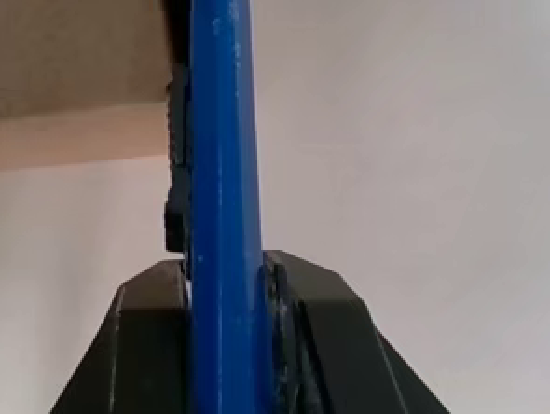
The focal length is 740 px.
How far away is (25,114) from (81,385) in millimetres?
56

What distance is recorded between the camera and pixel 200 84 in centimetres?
7.6

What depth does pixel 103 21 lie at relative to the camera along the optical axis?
0.352ft

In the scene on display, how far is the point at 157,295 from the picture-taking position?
0.076 meters

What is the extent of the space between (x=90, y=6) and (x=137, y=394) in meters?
0.065

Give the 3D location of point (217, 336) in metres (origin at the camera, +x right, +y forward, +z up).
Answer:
(-0.005, 0.066, -0.012)

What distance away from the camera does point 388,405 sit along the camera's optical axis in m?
0.066

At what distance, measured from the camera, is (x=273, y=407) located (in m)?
0.068

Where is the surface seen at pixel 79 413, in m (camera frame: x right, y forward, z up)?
(-0.017, 0.063, -0.018)

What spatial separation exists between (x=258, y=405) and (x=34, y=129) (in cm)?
6.8

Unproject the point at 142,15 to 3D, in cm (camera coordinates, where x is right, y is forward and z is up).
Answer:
(-2.0, 10.7, 2.8)

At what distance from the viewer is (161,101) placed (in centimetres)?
10.6

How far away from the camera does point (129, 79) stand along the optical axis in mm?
107

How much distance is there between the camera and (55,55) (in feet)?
0.352

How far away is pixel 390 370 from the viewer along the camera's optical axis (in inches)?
2.77
